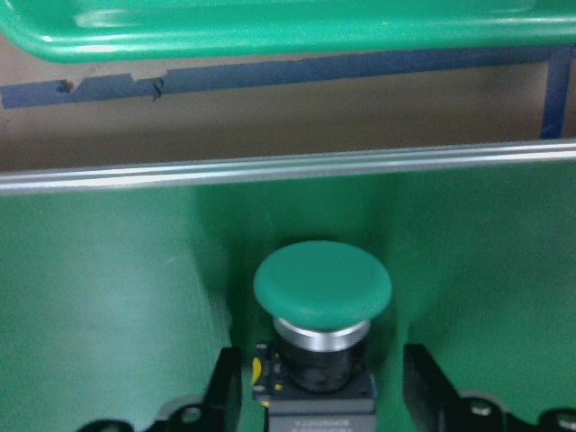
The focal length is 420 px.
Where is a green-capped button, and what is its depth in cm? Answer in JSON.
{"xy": [320, 285], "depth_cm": 12.7}
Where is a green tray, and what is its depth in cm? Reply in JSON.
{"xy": [58, 31], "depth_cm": 15.6}
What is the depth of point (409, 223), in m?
0.135
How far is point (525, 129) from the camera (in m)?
0.195
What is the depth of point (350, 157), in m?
0.135
